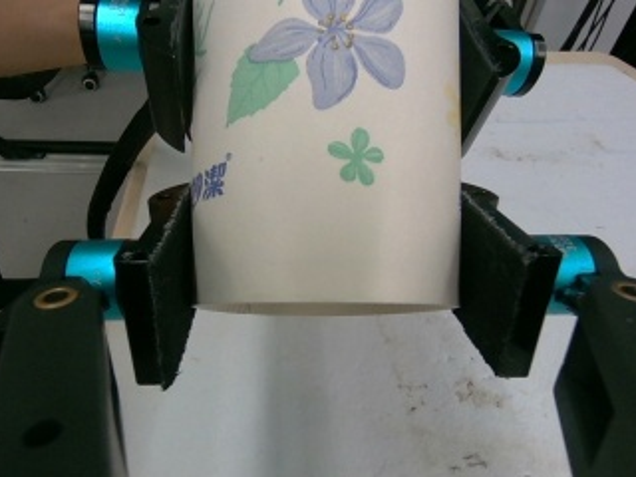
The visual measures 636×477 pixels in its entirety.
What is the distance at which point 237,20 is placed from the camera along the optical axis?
0.084m

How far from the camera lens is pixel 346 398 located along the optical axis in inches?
7.83

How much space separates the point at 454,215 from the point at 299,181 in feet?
0.113

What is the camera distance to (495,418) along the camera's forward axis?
19.9cm

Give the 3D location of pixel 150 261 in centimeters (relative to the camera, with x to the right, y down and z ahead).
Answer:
(-2.9, 0.4, 7.3)

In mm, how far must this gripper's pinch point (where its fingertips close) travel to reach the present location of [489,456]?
134

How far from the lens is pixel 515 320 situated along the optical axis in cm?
8.1

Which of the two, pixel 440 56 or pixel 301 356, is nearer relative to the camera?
pixel 440 56

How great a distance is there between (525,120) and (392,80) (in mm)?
384

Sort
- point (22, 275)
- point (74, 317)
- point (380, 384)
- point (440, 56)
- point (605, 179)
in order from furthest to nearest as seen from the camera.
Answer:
point (22, 275) → point (605, 179) → point (380, 384) → point (440, 56) → point (74, 317)

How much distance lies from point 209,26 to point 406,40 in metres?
0.044

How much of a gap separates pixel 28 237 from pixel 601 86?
123.3cm

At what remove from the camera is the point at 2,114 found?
148.9cm

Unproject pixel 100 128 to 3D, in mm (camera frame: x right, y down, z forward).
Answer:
(-768, -389, 1462)

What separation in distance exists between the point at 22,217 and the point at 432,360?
126.7cm

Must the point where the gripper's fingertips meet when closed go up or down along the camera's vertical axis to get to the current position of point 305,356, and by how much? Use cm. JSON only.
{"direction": "down", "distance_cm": 5.2}

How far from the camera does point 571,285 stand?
0.274 feet

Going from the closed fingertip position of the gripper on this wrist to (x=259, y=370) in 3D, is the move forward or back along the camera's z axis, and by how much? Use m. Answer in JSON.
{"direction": "forward", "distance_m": 0.092}

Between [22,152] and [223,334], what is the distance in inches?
56.21

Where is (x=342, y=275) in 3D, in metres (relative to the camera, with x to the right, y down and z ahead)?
(0.004, 0.007, 0.078)

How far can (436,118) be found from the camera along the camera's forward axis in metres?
0.087

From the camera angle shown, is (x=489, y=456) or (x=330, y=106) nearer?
(x=330, y=106)

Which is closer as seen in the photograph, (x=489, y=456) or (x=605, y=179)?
(x=489, y=456)

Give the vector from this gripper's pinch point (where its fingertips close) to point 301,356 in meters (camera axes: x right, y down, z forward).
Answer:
(-0.008, 0.052, 0.100)

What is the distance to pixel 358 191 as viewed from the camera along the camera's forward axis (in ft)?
0.260

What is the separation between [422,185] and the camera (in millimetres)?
84

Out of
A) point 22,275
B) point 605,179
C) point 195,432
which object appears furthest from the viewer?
point 22,275
